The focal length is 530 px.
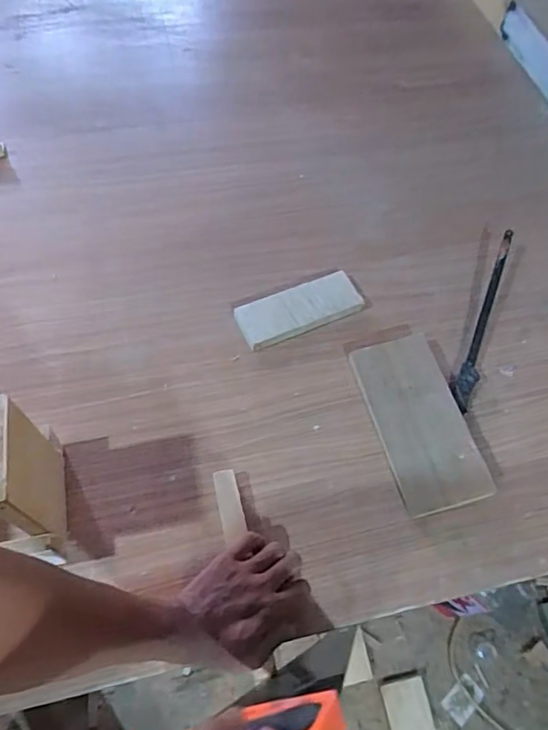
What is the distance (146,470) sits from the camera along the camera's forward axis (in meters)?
0.592

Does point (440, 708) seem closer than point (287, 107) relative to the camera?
No

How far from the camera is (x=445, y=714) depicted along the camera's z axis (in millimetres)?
1118

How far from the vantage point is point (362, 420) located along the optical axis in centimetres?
63.3

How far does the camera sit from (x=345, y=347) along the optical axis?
68.4cm

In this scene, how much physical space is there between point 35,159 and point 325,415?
589 millimetres

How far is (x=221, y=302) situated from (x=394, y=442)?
28.5 centimetres

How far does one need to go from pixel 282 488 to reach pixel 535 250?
0.508 metres

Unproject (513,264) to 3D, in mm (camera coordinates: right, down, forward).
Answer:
(338, -142, 757)

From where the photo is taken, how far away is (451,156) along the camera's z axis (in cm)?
86.7

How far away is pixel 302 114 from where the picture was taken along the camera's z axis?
35.18 inches

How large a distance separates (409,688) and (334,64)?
1.243 metres

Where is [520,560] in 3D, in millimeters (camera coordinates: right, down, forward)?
(258, 205, 567)

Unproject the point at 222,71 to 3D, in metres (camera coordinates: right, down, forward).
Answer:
(-0.093, -0.525, 0.947)

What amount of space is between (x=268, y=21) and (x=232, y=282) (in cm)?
61.1

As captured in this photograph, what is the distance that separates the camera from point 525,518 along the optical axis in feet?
1.938

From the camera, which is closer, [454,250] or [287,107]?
[454,250]

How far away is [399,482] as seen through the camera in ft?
1.967

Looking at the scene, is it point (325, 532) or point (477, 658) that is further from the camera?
point (477, 658)

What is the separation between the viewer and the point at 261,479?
598 millimetres

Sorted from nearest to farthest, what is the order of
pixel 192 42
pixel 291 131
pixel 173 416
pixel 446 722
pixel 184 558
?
pixel 184 558 → pixel 173 416 → pixel 291 131 → pixel 192 42 → pixel 446 722

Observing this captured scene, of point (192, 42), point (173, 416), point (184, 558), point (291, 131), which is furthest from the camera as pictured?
point (192, 42)

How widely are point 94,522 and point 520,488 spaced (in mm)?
471
